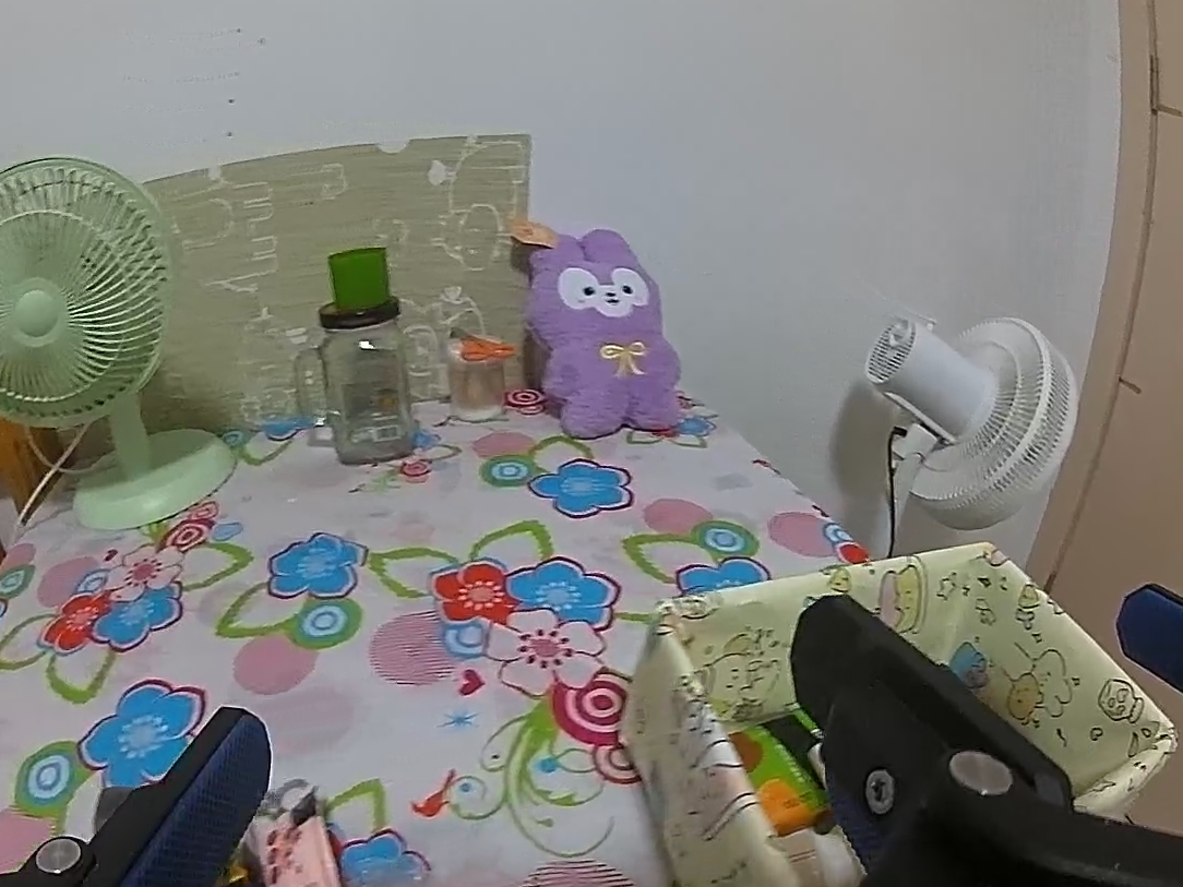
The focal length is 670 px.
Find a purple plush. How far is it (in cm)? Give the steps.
Pixel: (612, 368)
Edge pixels: (546, 347), (661, 321)
Apparent size = sqrt((661 - 546)**2 + (347 - 321)**2) = 118 px
Real size ~ 11.5 cm
Depth = focal length * real size / apparent size = 670 * 11.5 / 118 = 65.3 cm
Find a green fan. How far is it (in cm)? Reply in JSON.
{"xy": [48, 279], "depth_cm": 35.3}
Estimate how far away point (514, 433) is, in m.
0.64
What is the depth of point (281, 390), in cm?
67.4
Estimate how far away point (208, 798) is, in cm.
8.6
